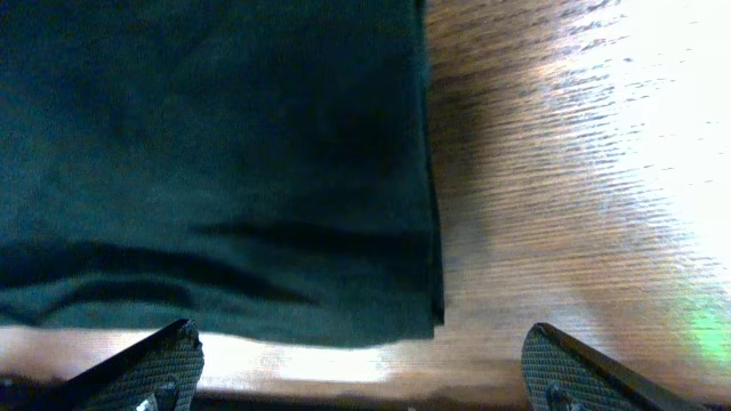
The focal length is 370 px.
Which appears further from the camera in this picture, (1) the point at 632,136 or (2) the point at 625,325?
(2) the point at 625,325

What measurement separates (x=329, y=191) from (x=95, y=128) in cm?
6.5

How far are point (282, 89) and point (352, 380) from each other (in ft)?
0.446

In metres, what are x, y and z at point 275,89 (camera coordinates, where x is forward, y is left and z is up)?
(0.084, 0.020, 0.026)

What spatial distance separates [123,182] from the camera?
10.7 centimetres

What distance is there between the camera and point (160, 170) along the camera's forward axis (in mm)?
102

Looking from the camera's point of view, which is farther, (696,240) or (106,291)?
(106,291)

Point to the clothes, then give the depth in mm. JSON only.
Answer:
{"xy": [217, 160], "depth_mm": 97}

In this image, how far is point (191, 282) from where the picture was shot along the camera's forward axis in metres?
0.125

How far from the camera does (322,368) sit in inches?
6.57

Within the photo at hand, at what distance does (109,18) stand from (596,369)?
123mm

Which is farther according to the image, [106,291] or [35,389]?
[35,389]

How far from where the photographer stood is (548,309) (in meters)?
0.114

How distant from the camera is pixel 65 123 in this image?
0.325 ft

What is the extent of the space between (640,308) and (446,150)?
0.076 m

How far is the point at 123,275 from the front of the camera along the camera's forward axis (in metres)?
0.133

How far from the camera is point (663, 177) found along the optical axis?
81 millimetres

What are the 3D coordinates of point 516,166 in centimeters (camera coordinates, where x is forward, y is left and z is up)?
(8.8, -3.7, 0.9)
